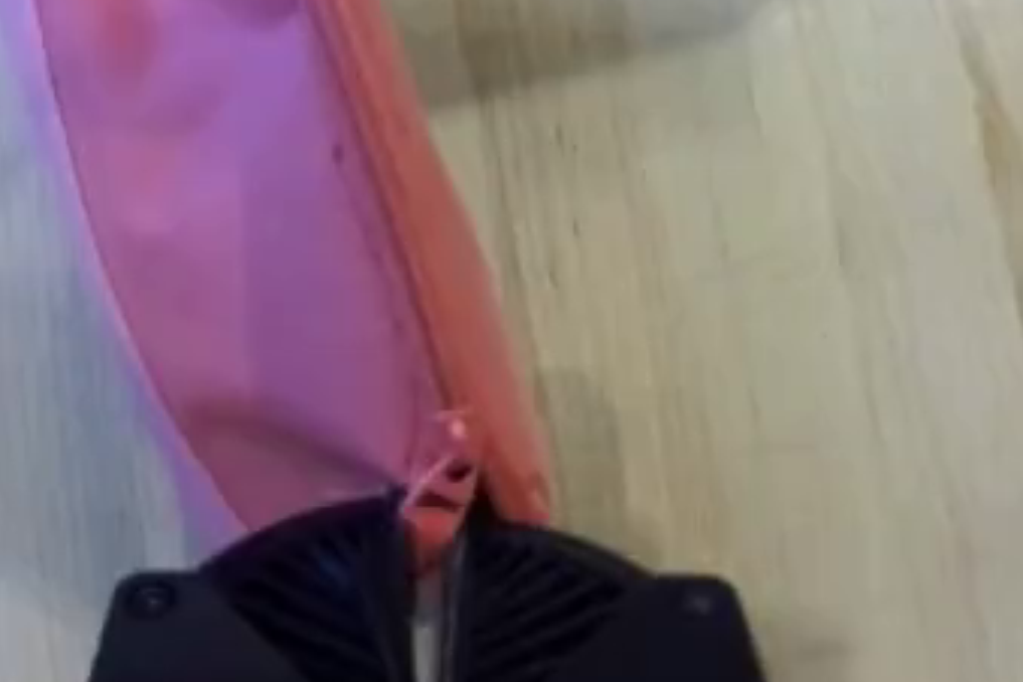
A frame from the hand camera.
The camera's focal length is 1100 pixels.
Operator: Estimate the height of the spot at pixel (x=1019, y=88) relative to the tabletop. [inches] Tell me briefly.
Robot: Its height is 0.0 inches.
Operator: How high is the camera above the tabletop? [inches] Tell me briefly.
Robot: The camera is at 11.0 inches.
